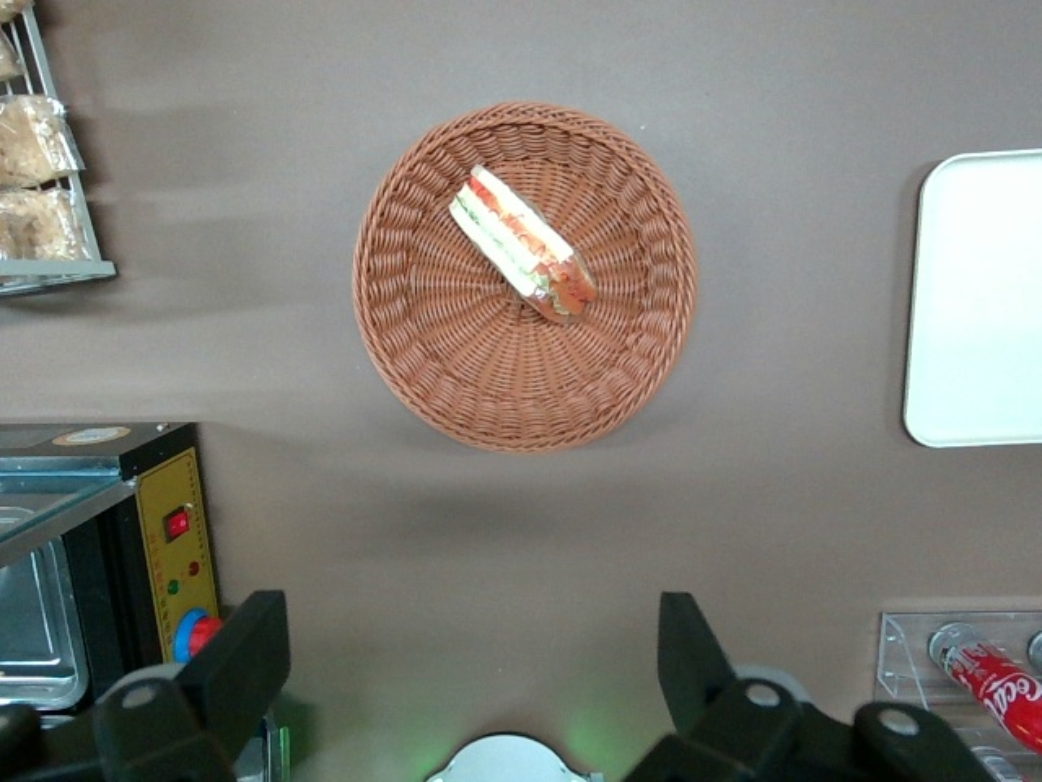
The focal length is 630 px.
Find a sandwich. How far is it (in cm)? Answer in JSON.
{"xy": [523, 245], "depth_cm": 47.3}
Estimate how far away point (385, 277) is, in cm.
56.5
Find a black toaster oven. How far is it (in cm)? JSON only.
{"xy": [98, 553], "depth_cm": 52.0}
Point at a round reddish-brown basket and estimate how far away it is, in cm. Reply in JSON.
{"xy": [422, 359], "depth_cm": 59.1}
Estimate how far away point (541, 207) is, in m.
0.556
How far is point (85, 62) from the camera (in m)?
0.564
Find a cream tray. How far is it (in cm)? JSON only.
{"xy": [977, 292], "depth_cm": 57.6}
